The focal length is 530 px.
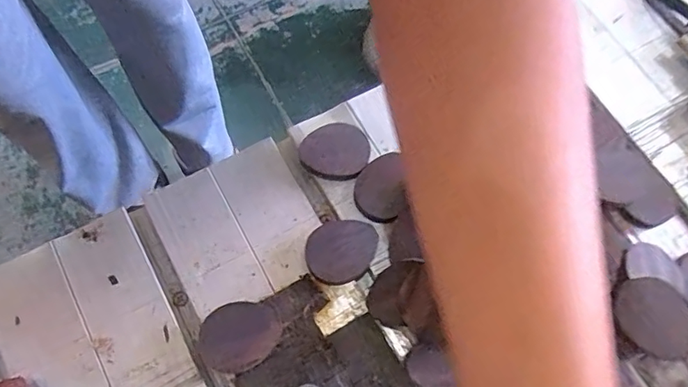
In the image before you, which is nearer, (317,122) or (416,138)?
(416,138)

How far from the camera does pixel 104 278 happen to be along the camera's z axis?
0.309 m

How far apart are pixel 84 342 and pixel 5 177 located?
1004mm

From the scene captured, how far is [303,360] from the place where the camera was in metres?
0.294

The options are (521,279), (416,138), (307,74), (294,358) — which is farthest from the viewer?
(307,74)

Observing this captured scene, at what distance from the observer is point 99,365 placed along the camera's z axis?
29.1cm

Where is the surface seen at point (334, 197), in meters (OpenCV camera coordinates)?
(-0.006, 0.002, 0.336)

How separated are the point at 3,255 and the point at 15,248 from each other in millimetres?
23

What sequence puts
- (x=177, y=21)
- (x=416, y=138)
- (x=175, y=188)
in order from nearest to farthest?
(x=416, y=138) → (x=175, y=188) → (x=177, y=21)

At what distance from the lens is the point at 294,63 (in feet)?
4.102

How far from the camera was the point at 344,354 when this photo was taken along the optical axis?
0.976 ft

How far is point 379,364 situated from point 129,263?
0.511ft

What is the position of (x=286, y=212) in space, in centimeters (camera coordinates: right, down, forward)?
(-3.5, 1.2, 32.8)

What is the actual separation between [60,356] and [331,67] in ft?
3.376

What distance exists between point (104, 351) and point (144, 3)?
1.658 feet

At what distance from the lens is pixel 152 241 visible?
0.333m

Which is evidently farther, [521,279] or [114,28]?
[114,28]

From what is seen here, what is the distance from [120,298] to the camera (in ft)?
0.998

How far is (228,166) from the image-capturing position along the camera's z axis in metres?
0.338

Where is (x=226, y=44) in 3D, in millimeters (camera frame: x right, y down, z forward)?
(-278, -353, 1263)

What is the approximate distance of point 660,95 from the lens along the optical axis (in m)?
0.376

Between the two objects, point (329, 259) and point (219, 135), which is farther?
point (219, 135)

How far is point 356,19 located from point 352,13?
0.071 ft
